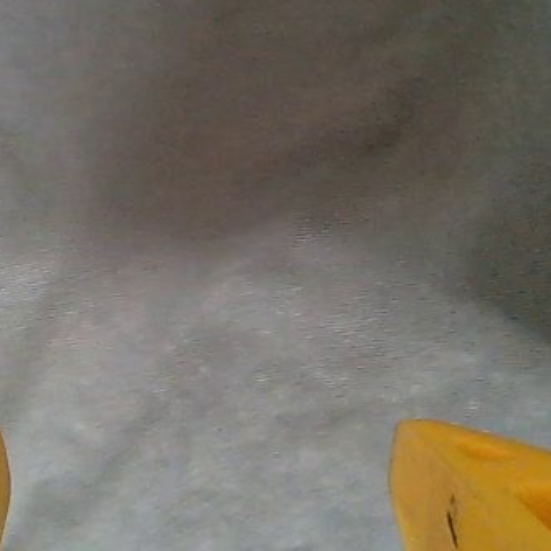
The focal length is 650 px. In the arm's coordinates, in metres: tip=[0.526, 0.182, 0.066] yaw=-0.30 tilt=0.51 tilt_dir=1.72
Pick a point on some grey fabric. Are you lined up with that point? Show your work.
Grey fabric: at (192, 150)
Where the gripper would land: (247, 377)
Offset right in the picture ≈ -0.011 m
Offset up in the picture ≈ 0.049 m
Picture right, in the arm's axes = (cos(yaw), sin(yaw)) = (cos(-0.30), sin(-0.30)) = (0.955, -0.296)
Picture up, in the arm's axes = (-sin(yaw), cos(yaw)) = (0.296, 0.955)
Move = offset right * picture right + offset up * picture up = -0.011 * (0.955, -0.296) + 0.049 * (0.296, 0.955) = (0.004, 0.050) m
Goal = tip + move = (0.526, 0.182) + (0.004, 0.050) = (0.530, 0.232) m
Distance to move = sqrt(0.004^2 + 0.050^2) = 0.050 m
Lined up (within 0.02 m)? 0.050 >= 0.02, so no
